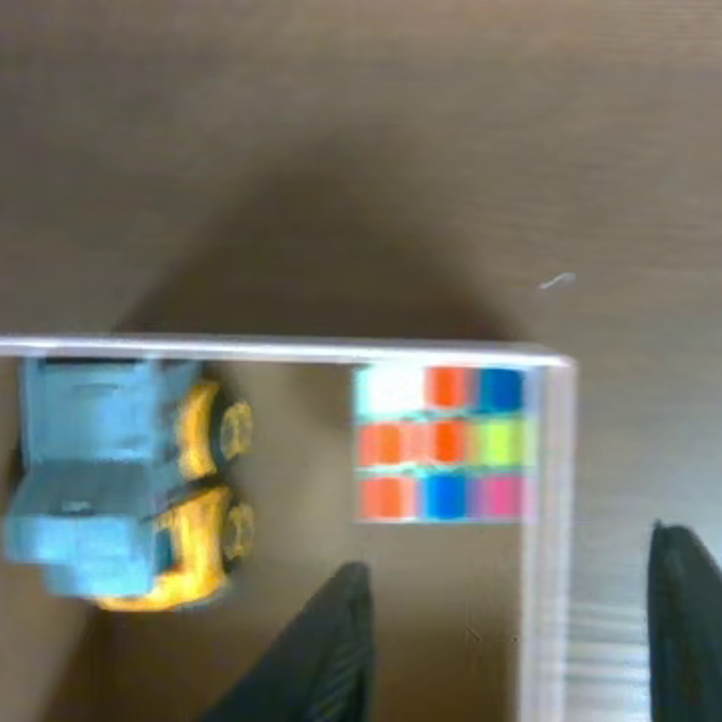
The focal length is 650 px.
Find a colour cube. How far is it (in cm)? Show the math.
Position in the image: (444, 418)
Endpoints: (357, 443), (532, 443)
Size in the image = 532 - 357 = 175 px
Actual size: about 6.3 cm
Depth = focal length * actual size / size in the image = 650 * 6.3 / 175 = 23.4 cm
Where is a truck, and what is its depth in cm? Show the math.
Position in the image: (127, 518)
Endpoints: (19, 483), (232, 486)
Size in the image = sqrt((232 - 19)^2 + (486 - 483)^2) = 213 px
Actual size: about 7.9 cm
Depth = focal length * actual size / size in the image = 650 * 7.9 / 213 = 24.1 cm
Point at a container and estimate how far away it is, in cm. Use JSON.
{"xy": [19, 654], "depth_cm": 23.5}
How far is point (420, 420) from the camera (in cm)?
23.6
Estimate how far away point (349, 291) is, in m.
0.290
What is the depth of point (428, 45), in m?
0.284
